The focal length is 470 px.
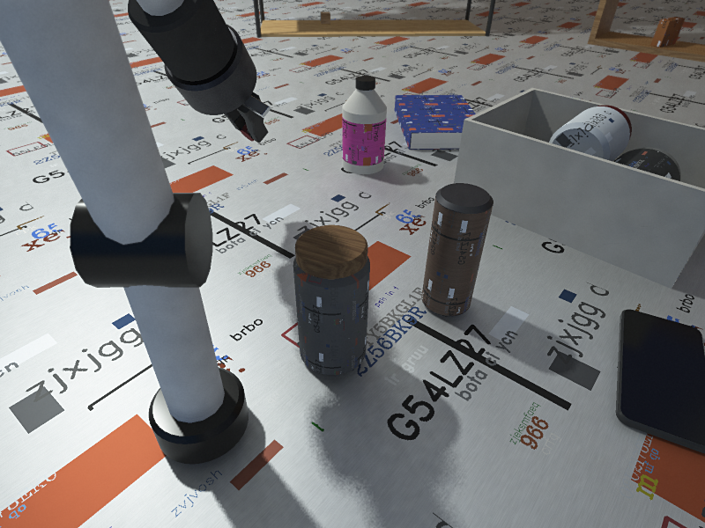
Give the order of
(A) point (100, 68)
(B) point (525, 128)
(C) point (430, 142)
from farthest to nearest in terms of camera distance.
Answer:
1. (C) point (430, 142)
2. (B) point (525, 128)
3. (A) point (100, 68)

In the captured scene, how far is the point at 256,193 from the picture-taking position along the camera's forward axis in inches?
27.68

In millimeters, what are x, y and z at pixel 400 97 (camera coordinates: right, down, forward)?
(100, -346, 971)

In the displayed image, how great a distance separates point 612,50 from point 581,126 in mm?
1130

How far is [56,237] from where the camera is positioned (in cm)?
60.3

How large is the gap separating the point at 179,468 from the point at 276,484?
3.01 inches

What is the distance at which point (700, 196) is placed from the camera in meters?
0.48

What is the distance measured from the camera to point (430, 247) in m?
0.46

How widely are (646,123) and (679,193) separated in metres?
0.21

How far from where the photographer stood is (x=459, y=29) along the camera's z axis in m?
1.64

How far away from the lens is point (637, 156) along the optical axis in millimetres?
611

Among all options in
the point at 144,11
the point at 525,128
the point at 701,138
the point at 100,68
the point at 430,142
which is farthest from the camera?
the point at 430,142

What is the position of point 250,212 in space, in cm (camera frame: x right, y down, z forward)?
(-14.3, -7.3, 65.9)

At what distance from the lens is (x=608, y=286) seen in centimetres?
54.1

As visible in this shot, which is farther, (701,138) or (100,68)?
(701,138)

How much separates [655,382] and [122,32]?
1779 millimetres

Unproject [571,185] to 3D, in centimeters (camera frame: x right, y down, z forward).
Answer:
(26.5, -9.5, 56.6)

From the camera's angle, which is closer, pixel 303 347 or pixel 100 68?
pixel 100 68

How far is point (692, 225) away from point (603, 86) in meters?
0.82

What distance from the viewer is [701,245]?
611 millimetres

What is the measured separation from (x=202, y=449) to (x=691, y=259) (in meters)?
0.60

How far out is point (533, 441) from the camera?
15.02 inches
